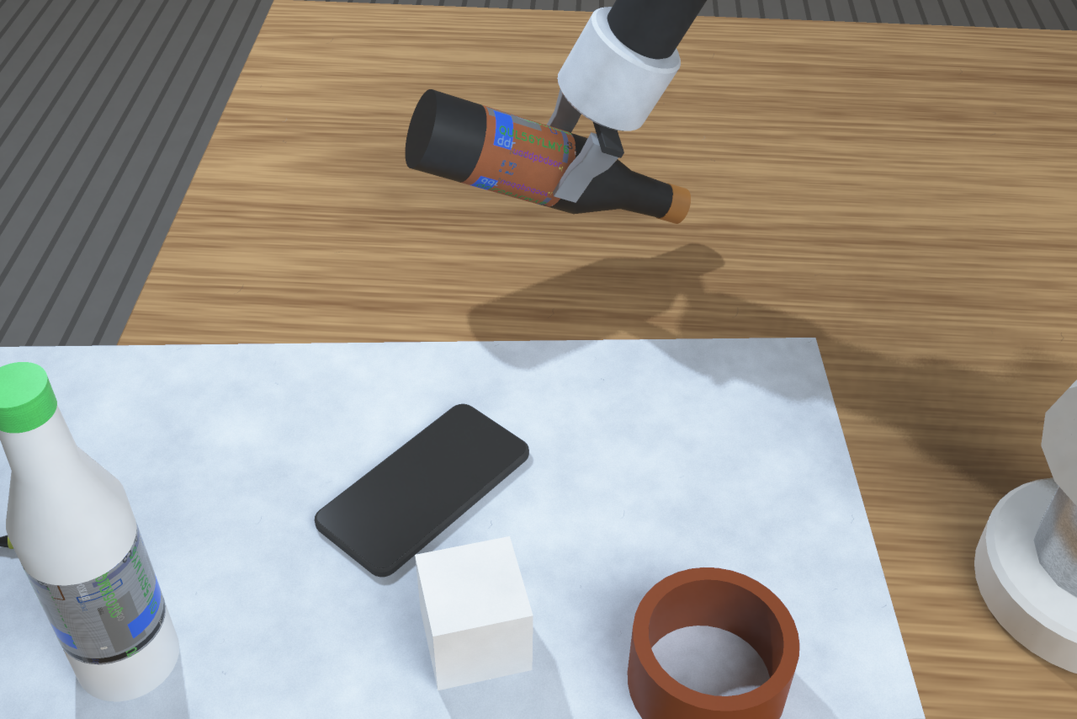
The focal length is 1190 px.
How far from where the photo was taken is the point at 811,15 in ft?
10.045

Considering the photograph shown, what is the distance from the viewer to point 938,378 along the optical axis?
2.910 feet

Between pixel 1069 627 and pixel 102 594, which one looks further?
pixel 1069 627

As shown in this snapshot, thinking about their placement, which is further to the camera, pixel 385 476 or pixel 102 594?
pixel 385 476

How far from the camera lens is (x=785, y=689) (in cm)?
65.1

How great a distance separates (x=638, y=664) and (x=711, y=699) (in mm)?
45

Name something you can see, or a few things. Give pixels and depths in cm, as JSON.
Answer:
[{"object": "block", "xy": [474, 612], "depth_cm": 66.7}, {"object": "bottle", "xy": [525, 160], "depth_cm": 88.2}]

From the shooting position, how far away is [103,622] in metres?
0.635

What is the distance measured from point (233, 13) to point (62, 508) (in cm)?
269.1

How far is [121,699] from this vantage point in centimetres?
68.6

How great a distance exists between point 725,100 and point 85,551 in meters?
0.781

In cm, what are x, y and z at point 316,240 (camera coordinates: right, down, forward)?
(-18.6, -10.0, 99.7)

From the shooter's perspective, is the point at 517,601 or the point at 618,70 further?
the point at 618,70

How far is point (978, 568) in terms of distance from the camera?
2.461 feet

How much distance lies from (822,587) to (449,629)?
0.247 m

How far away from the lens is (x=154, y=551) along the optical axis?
2.509 ft

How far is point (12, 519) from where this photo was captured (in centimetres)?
59.1

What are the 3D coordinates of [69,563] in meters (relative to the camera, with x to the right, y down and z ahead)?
(-0.236, 0.103, 0.596)
